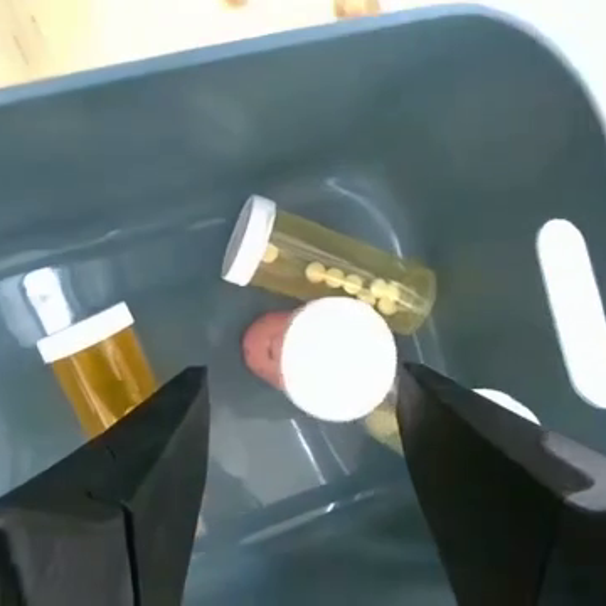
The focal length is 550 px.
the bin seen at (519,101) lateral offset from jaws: 4.6 cm right
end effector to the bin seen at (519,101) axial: 3.3 cm
